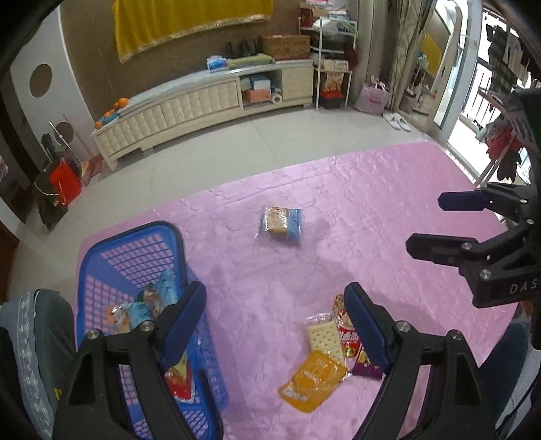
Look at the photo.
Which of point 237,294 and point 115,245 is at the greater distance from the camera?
point 237,294
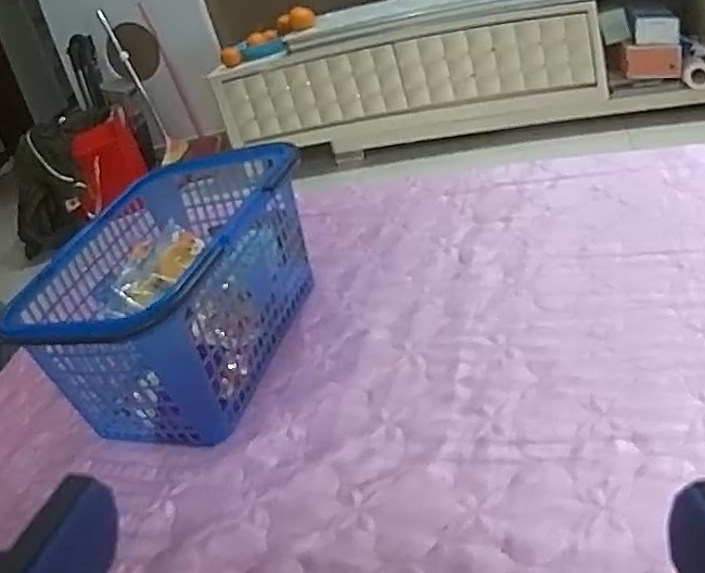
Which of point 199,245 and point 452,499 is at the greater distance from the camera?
point 199,245
